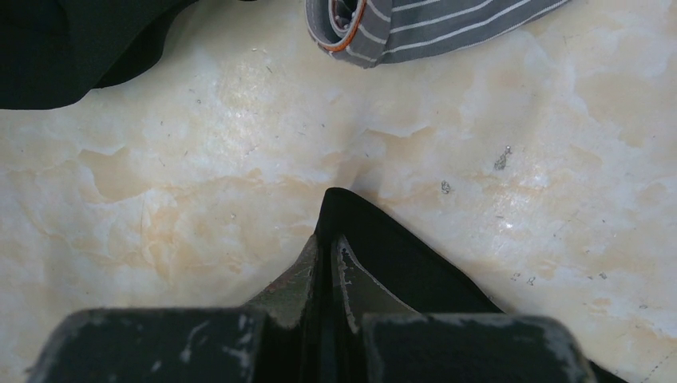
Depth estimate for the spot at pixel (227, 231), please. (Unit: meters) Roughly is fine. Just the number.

0.18

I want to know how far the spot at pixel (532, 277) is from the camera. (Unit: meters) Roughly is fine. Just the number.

0.15

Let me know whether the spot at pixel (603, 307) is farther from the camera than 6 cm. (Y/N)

Y

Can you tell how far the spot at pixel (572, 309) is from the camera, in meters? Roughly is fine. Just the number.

0.15

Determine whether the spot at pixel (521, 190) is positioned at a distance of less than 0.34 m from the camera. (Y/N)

Y

